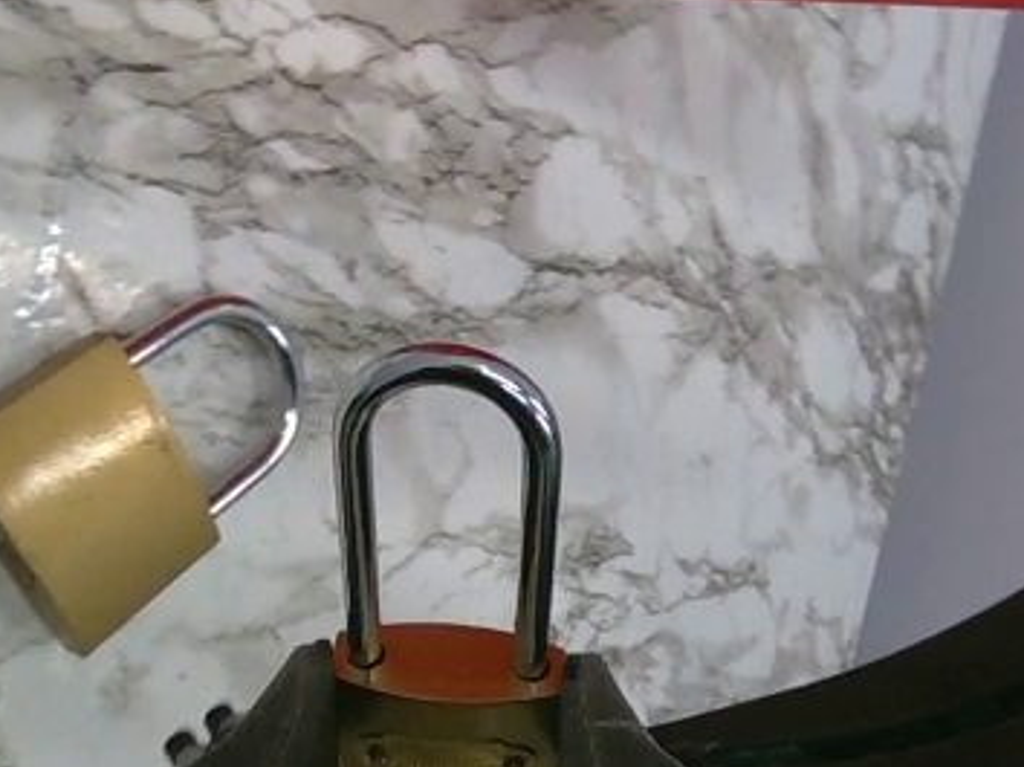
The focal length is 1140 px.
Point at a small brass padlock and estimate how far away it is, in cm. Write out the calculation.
Pixel: (444, 704)
Edges: (345, 580), (551, 580)
Apparent size = 551 − 345 = 206 px
Physical size ≈ 2.4 cm
Depth = focal length × physical size ÷ apparent size = 1140 × 2.4 ÷ 206 = 13.3 cm
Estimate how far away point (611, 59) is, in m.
0.426
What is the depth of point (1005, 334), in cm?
74.7
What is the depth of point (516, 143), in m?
0.395
